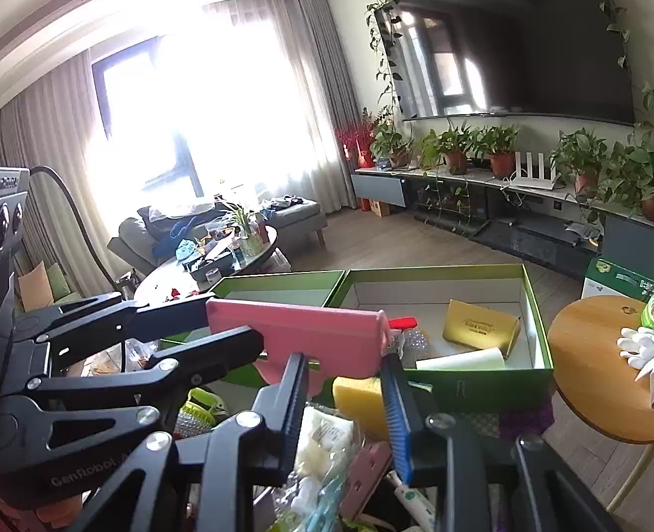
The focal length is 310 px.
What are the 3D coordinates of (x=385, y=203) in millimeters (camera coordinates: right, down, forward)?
(479, -527, 2479)

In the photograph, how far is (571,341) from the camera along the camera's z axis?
1.367 feet

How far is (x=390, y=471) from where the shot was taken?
0.750 ft

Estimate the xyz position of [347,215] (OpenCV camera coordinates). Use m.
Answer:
(0.185, -0.466, 2.788)

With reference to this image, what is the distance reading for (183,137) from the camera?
2.305 metres

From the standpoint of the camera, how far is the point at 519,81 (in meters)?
1.101

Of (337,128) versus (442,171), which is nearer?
(442,171)

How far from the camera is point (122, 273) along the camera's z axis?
2.259m

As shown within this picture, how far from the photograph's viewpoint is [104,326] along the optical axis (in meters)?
0.124

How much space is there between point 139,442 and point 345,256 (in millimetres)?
1978

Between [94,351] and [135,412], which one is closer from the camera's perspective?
[135,412]

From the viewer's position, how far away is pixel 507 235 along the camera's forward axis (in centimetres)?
136.3

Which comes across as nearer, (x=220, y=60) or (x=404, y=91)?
(x=404, y=91)

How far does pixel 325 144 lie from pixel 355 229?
903mm

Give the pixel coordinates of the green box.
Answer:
[538, 310]

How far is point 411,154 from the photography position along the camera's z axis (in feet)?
6.718

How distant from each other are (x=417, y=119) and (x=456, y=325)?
200.5cm

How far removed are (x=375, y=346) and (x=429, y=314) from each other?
35.6 centimetres
